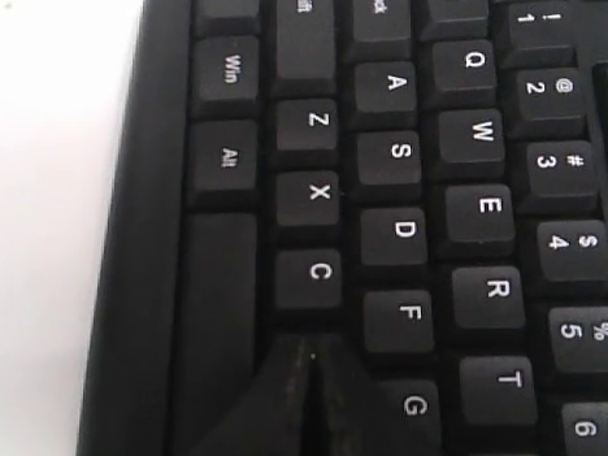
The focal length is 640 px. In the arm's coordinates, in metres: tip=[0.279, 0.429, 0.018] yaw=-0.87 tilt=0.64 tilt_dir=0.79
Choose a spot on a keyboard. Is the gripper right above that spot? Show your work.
Keyboard: at (439, 159)
Spot straight below the gripper: (314, 420)
Offset right in the image ≈ 0.028 m
Offset up in the image ≈ 0.058 m
Image right, in the arm's axes = (cos(yaw), sin(yaw)) = (cos(-0.87), sin(-0.87)) = (0.645, -0.764)
Image up, in the arm's axes = (-sin(yaw), cos(yaw)) = (0.764, 0.645)
Move = offset right * image right + offset up * image up = 0.028 * (0.645, -0.764) + 0.058 * (0.764, 0.645) = (0.062, 0.016) m
Goal = tip + move = (0.279, 0.429) + (0.062, 0.016) = (0.341, 0.445) m
Length of the move = sqrt(0.062^2 + 0.016^2) = 0.064 m
Lined up (within 0.02 m)? 0.064 >= 0.02, so no
